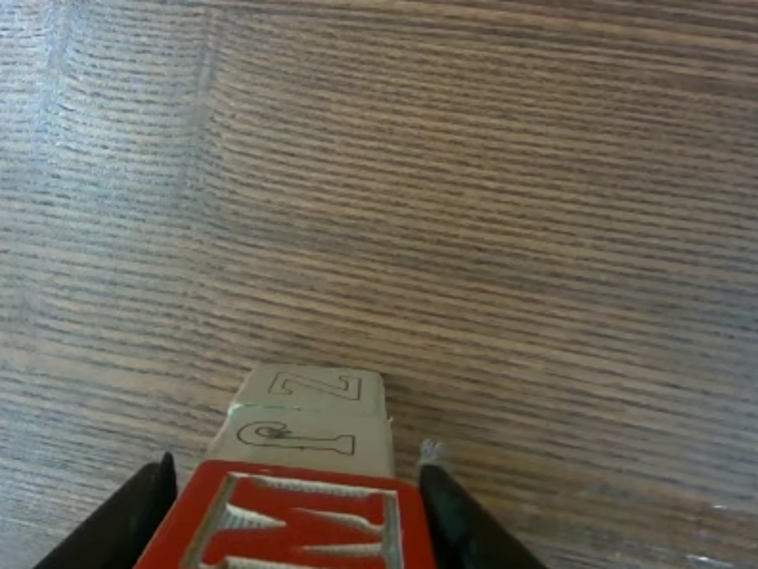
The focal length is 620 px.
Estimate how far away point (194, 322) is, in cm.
15.0
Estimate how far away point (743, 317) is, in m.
0.136
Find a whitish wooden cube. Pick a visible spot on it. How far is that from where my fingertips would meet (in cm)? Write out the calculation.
Where the fingertips would meet: at (293, 494), depth ≈ 9.5 cm
Whitish wooden cube: at (324, 441), depth ≈ 10.1 cm
Forward = object depth - fingertip depth = 10.1 - 9.5 = 0.6 cm
Right of the fingertips ≈ 0.5 cm
Down from the fingertips ≈ -0.6 cm
Distance = √(forward² + right² + down²) = √(0.6² + 0.5² + (-0.6)²) = 1.0 cm
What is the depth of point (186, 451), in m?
0.154
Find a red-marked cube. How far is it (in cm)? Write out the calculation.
Location: (289, 539)
Opposite edges: (154, 536), (427, 536)
Size in pixels = 427 - 154 = 273 px
True size ≈ 3.1 cm
Depth = focal length × true size / size in pixels = 620 × 3.1 / 273 = 7.0 cm
